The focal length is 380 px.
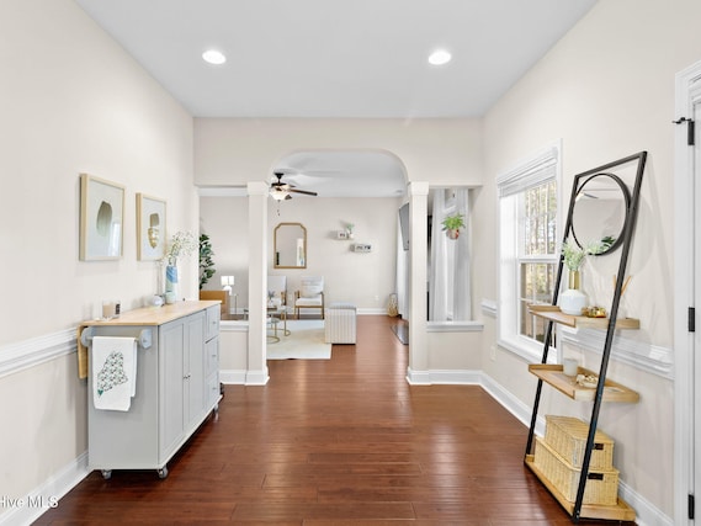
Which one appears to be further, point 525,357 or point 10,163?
point 525,357

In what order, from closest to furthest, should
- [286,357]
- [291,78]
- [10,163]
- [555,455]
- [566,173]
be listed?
1. [10,163]
2. [555,455]
3. [566,173]
4. [291,78]
5. [286,357]

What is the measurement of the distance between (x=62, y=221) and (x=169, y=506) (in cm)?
173

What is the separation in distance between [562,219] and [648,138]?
812 mm

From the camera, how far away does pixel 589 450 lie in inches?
77.6

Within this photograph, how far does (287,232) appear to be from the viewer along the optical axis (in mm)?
9077

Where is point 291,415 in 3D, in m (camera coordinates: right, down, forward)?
(-0.52, 1.34, 3.32)

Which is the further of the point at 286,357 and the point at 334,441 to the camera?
the point at 286,357

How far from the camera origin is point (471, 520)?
80.0 inches

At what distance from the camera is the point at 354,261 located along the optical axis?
918 centimetres

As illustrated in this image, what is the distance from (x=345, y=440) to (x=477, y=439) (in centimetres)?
101

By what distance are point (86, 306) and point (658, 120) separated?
3366 millimetres

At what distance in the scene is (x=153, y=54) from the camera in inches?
112

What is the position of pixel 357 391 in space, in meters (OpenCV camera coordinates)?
(0.07, 1.33, 3.95)

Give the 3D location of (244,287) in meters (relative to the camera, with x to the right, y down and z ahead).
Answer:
(-2.51, 0.58, 8.91)

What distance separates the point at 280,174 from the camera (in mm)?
6145

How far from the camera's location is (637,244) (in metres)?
2.05

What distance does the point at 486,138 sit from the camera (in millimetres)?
4098

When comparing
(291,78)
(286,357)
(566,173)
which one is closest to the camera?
(566,173)

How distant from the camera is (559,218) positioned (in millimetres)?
2741

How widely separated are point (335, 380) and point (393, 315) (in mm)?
4768

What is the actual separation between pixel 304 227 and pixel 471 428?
6696 mm

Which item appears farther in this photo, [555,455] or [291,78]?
[291,78]
